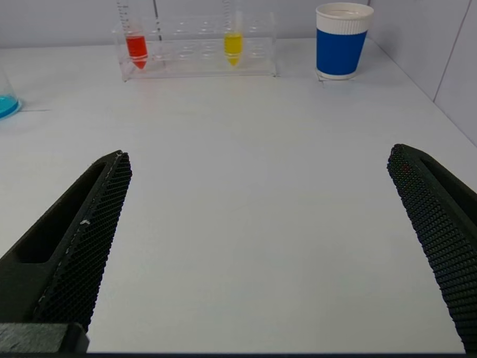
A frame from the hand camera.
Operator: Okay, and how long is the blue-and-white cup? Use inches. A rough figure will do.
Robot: 4
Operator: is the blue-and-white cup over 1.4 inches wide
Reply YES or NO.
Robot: YES
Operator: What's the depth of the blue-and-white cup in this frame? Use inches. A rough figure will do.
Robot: 19
